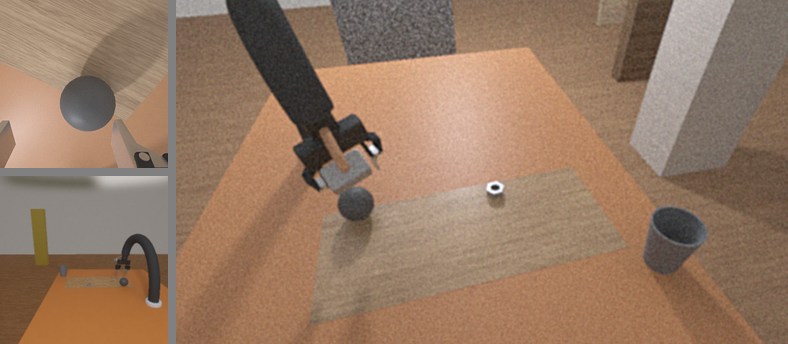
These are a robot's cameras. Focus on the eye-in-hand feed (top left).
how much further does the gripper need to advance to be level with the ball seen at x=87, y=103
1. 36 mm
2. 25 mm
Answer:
1
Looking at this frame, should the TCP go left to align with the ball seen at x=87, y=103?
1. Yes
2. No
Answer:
2
